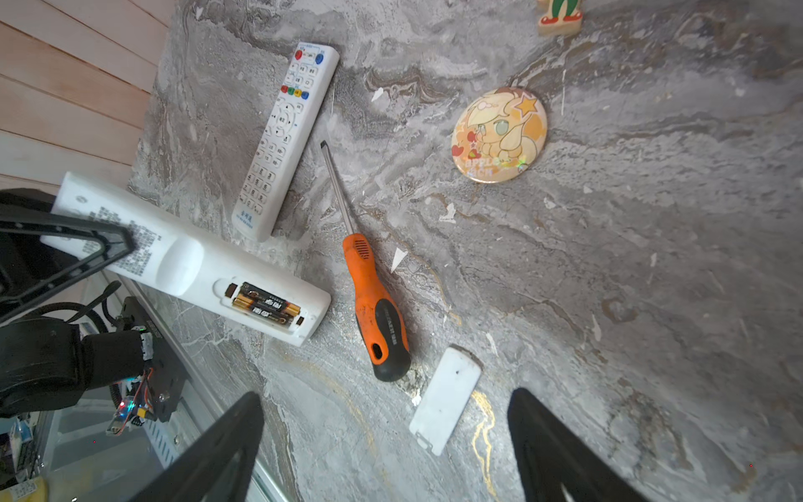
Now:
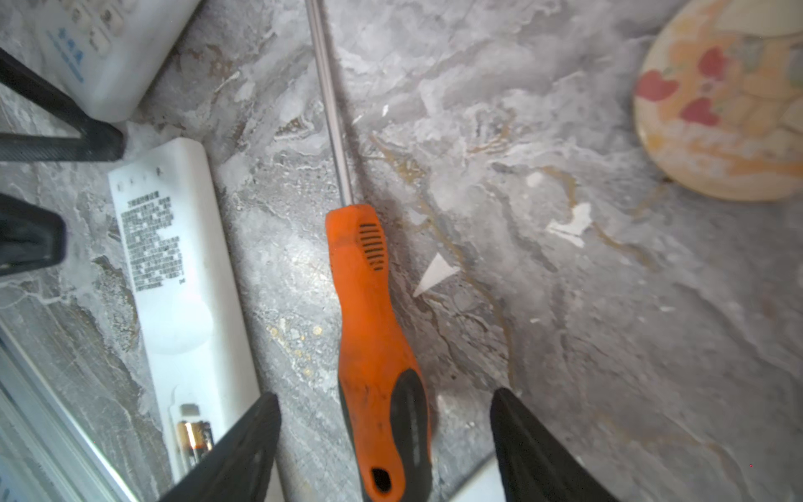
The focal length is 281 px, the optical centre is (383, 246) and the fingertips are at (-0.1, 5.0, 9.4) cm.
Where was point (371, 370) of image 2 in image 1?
[365, 299]
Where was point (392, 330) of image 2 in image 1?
[375, 283]
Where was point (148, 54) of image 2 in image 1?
[275, 205]
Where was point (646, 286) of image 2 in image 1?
[487, 231]
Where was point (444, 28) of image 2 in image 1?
[379, 154]
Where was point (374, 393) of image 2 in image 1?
[367, 308]
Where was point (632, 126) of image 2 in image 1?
[457, 167]
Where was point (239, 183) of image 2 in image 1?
[307, 245]
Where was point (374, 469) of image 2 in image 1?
[373, 344]
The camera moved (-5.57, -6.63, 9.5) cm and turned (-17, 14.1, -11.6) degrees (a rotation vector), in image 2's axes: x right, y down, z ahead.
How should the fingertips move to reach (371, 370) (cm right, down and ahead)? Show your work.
Same point in image 1: (365, 299)
Lens distortion: small
Corrected for the turn = (365, 299) rotated by (17, -14.1, 11.6) degrees = (291, 203)
Shift in y = 203 - 370 = -167 px
Pixels from centre = 203 - 246 = -43 px
Depth = (focal length * move down - pixels from centre * move ahead) / shift = (281 * (-6.63) - (-43) * 9.5) / (-167) = (-1863.03 - (-408.5)) / (-167) = -1454.53 / (-167) = 8.7 cm
Right of the camera: about -0.3 cm
Down from the camera: about 3.6 cm
From the fingertips = (right, down, depth) - fingertips = (-0.3, 3.6, 8.7) - (-0.1, 5.0, 9.4) = (-0.2, -1.4, -0.7) cm
Between the fingers? maybe
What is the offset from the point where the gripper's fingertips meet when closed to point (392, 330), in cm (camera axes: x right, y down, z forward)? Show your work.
Same point in image 1: (375, 283)
Lens distortion: small
Corrected for the turn = (375, 283) rotated by (17, -14.1, 11.6) degrees = (305, 189)
Shift in y = 189 - 330 = -141 px
Pixels from centre = 189 - 246 = -57 px
Depth = (focal length * move down - pixels from centre * move ahead) / shift = (281 * (-6.63) - (-57) * 9.5) / (-141) = (-1863.03 - (-541.5)) / (-141) = -1321.53 / (-141) = 9.4 cm
Right of the camera: about 0.3 cm
Down from the camera: about 2.6 cm
From the fingertips = (right, down, depth) - fingertips = (0.3, 2.6, 9.4) - (-0.1, 5.0, 9.4) = (0.4, -2.4, 0.0) cm
Between the fingers? no
